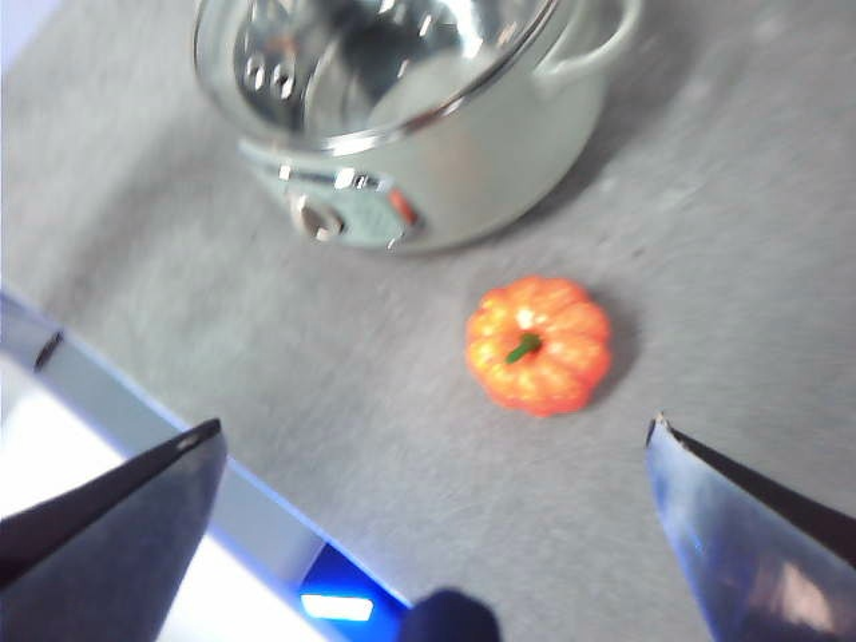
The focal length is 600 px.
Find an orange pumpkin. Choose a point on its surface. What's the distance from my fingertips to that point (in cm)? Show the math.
Where the fingertips would meet: at (437, 435), depth ≈ 13.4 cm
Orange pumpkin: at (537, 331), depth ≈ 33.1 cm
Forward = object depth − fingertip depth = 33.1 − 13.4 = 19.7 cm
Right of the fingertips ≈ 5.4 cm
Down from the fingertips ≈ -1.9 cm
Distance = √(forward² + right² + down²) = √(19.7² + 5.4² + (-1.9)²) = 20.5 cm
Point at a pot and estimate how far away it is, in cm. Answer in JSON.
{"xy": [405, 123], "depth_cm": 30.1}
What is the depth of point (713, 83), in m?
0.405
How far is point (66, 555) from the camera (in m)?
0.078
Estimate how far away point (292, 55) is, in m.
0.440
